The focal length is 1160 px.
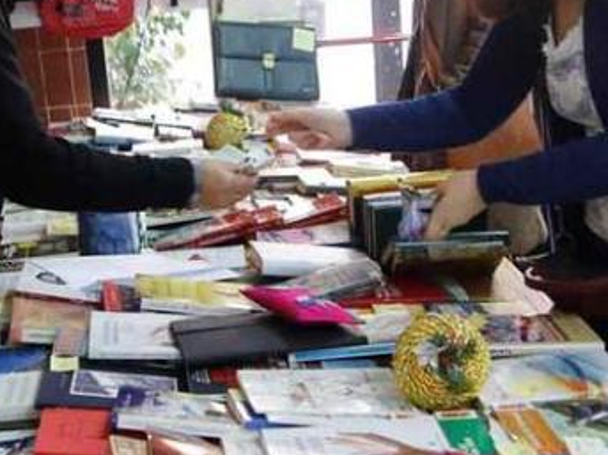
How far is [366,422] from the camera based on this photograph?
1465 millimetres

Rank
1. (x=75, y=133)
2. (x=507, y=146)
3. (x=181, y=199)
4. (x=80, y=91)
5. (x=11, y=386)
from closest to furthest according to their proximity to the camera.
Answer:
(x=11, y=386), (x=181, y=199), (x=507, y=146), (x=75, y=133), (x=80, y=91)

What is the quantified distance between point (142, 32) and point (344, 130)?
2310 millimetres

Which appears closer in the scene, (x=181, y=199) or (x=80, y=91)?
(x=181, y=199)

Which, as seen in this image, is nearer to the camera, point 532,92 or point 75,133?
point 532,92

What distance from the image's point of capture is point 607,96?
168 centimetres

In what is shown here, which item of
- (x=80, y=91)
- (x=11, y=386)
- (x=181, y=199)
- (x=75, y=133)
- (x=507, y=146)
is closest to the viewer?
(x=11, y=386)

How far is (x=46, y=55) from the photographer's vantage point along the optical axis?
4.13 metres

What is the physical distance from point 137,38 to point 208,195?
244cm

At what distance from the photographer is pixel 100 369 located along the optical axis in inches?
65.9

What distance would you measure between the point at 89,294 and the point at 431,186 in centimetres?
70

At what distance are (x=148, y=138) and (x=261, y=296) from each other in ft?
5.31

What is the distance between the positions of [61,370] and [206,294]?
0.38 meters

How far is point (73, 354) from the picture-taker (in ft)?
5.58

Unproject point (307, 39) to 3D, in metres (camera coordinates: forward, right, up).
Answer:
(3.52, 0.01, 0.56)

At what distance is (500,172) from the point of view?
1.74 metres

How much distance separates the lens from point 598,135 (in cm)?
166

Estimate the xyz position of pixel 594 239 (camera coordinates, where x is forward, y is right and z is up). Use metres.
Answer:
(1.86, 0.46, -0.02)

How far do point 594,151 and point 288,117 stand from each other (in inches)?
30.3

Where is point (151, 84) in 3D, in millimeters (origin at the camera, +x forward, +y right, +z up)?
(4416, -578, 542)

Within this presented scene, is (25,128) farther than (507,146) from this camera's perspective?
No

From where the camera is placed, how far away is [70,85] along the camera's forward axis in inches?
165

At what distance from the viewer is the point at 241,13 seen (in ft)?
11.6
